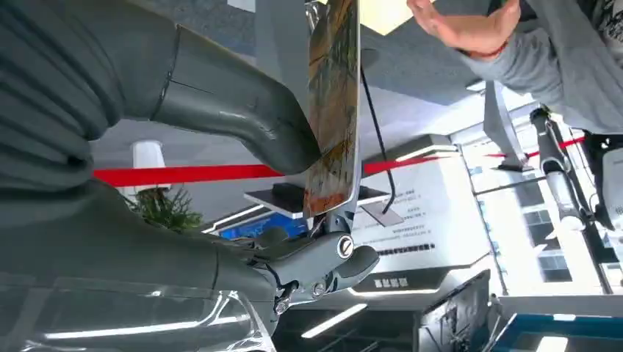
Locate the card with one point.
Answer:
(334, 110)

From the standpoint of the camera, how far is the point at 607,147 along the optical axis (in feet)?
4.75

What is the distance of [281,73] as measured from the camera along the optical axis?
1294 millimetres

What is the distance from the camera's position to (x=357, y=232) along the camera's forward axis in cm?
675.8
